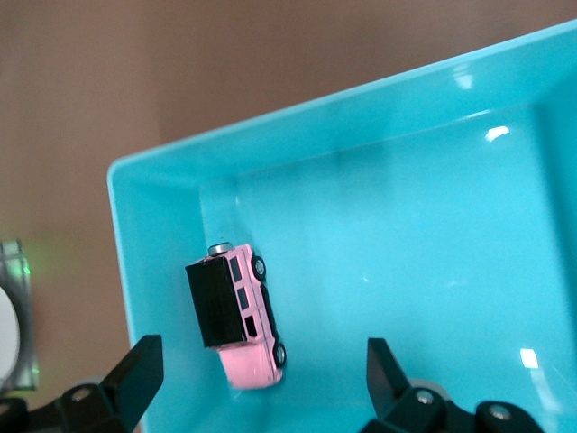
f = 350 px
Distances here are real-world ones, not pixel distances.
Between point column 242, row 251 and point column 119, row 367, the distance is 17 centimeters.
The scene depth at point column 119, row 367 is 12 centimeters.
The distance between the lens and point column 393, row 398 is 11 centimeters.
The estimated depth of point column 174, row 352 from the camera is 28 centimeters.
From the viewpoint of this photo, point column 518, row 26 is 24 centimeters away.
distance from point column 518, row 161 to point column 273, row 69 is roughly 21 centimeters
